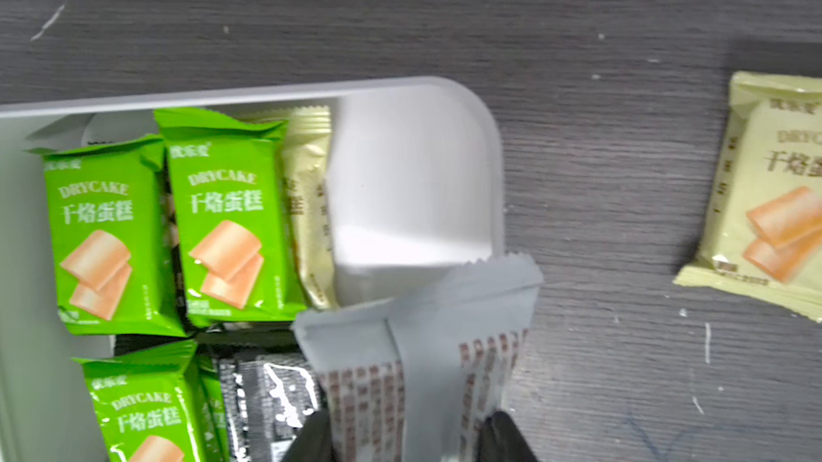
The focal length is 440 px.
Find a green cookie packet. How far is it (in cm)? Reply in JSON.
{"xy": [105, 183], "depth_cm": 16.5}
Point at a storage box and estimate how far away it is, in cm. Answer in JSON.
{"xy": [416, 147], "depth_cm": 18.4}
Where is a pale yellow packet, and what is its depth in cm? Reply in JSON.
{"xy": [805, 125], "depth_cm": 15.2}
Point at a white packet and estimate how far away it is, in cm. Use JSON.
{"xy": [394, 338], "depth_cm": 7.3}
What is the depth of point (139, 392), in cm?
17.7
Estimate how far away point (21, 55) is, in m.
0.20
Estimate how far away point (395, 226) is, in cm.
19.0
